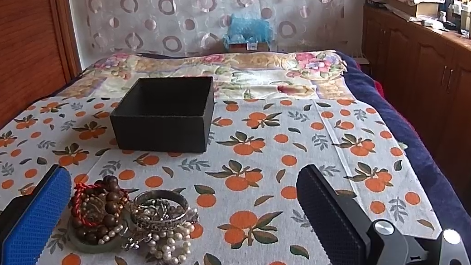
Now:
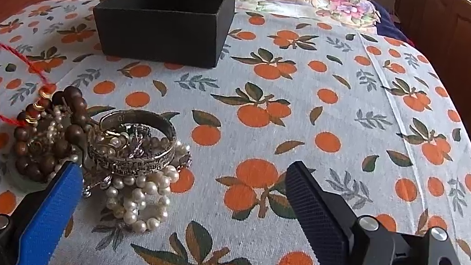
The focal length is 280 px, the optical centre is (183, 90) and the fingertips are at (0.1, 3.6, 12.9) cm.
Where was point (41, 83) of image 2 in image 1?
[75, 174]
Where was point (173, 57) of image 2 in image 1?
[173, 148]
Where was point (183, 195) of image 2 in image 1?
[197, 239]
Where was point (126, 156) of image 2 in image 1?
[158, 219]
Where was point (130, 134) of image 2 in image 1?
[156, 206]
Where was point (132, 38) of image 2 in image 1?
[141, 136]
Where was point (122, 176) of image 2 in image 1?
[158, 232]
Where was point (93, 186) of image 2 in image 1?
[140, 241]
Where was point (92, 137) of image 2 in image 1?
[131, 211]
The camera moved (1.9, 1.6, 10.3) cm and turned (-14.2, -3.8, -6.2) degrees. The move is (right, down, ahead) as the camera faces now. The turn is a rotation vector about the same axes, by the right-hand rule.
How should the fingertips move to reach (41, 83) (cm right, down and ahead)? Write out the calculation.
In image 1: (75, 174)
Lens distortion: large, but it mostly cancels out here
Without the rotation = (75, 174) rotated by (14.2, 3.8, 6.2) degrees = (95, 91)
Shift in x = 95 - 41 = 54 px
Pixels from centre = 95 - 183 = -88 px
Depth = (focal length * move right - pixels from centre * move ahead) / shift = (280 * 1.9 - (-88) * 10.3) / 54 = (532 - (-906.4)) / 54 = 1438.4 / 54 = 26.6 cm
Right of the camera ~ -14.8 cm
Down from the camera ~ -0.7 cm
From the fingertips = (right, down, depth) - fingertips = (-14.8, -0.7, 26.6) - (0.1, 3.6, 12.9) = (-14.9, -4.3, 13.7) cm
Between the fingers? no
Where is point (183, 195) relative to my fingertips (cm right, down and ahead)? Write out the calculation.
In image 1: (197, 239)
Lens distortion: too large to triangulate
Depth by eye ~ 16.6 cm
Right of the camera ~ -0.1 cm
Down from the camera ~ 6.5 cm
From the fingertips = (right, down, depth) - fingertips = (-0.1, 6.5, 16.6) - (0.1, 3.6, 12.9) = (-0.2, 2.9, 3.7) cm
Between the fingers? no
